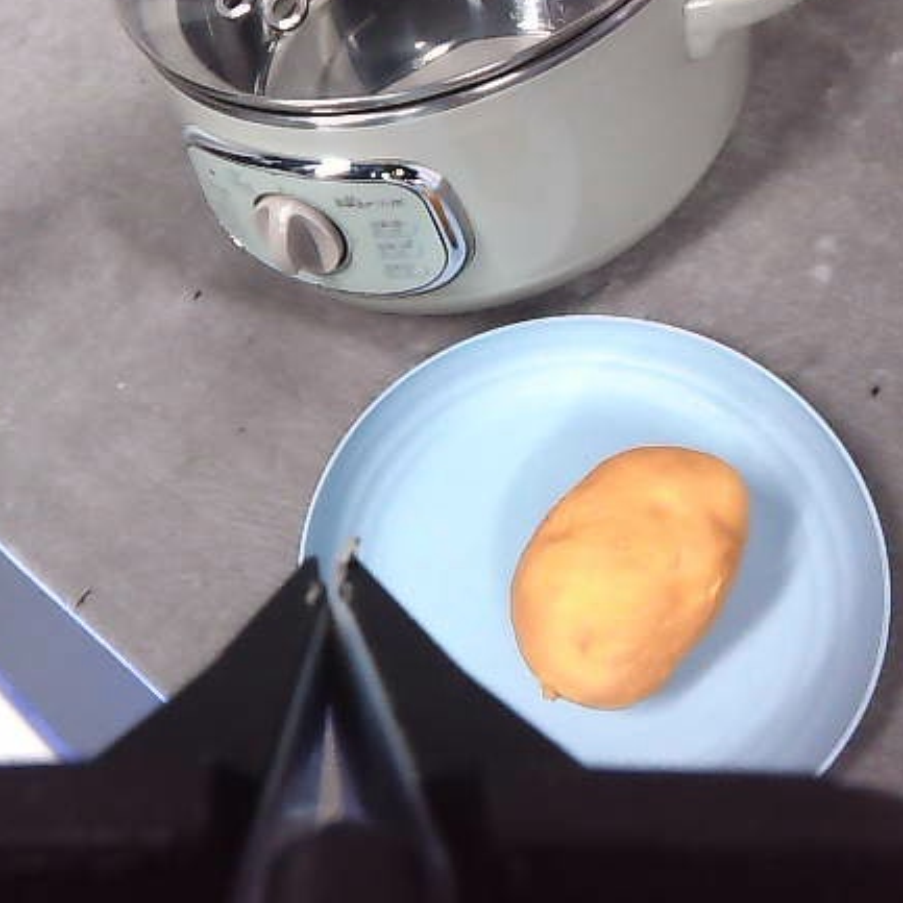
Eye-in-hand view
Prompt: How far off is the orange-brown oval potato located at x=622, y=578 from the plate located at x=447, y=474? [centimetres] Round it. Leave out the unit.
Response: 10

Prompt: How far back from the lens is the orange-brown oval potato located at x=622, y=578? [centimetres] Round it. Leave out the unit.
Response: 29

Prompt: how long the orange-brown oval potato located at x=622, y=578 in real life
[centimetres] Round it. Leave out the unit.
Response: 9

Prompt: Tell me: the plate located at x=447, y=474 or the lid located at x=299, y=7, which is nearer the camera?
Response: plate

